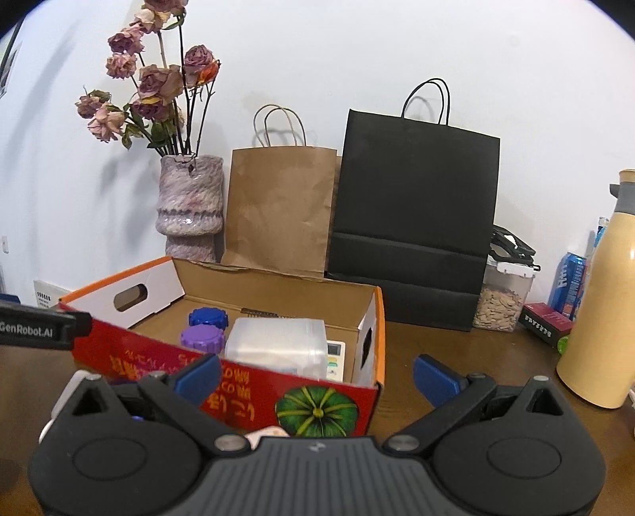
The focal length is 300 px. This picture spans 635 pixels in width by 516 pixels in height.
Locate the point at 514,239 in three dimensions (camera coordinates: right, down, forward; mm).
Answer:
(362, -88, 452)

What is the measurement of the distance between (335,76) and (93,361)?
60.6 centimetres

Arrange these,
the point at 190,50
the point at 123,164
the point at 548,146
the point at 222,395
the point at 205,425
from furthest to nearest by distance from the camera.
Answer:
the point at 123,164
the point at 548,146
the point at 190,50
the point at 222,395
the point at 205,425

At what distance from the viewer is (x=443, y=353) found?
0.38m

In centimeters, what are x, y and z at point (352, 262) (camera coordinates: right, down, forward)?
(5.3, -3.9, 45.5)

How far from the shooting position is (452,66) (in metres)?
0.42

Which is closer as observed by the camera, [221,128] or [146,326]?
[146,326]

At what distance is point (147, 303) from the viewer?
366 millimetres

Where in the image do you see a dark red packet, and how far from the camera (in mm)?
(545, 321), 422 mm

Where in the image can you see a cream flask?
(603, 293)

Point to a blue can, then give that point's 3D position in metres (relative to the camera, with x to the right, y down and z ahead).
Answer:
[569,284], at (0.528, -0.007, 0.454)

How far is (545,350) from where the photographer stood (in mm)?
390

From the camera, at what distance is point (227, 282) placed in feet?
1.41

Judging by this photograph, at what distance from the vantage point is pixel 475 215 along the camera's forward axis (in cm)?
40.2

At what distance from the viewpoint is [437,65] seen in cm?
42.6

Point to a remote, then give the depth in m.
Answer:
[335,355], 0.315 m

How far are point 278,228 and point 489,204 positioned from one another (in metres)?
0.35

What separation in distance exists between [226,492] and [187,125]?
52.2cm

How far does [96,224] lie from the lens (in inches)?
25.93

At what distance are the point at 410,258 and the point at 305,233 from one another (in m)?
0.18
